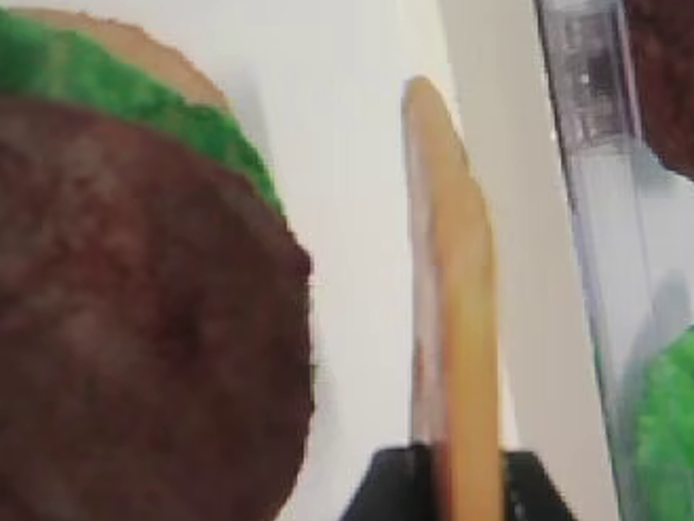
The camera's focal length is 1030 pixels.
Looking through the camera, the spot at pixel [36, 9] is about 7 inches away.
Of the spot at pixel [17, 190] and the spot at pixel [93, 7], the one sitting further away is the spot at pixel [93, 7].
The distance between the lens and the spot at pixel [119, 159] is 6 inches.
Along the camera's viewing axis, the spot at pixel [114, 494] is 6 inches out.
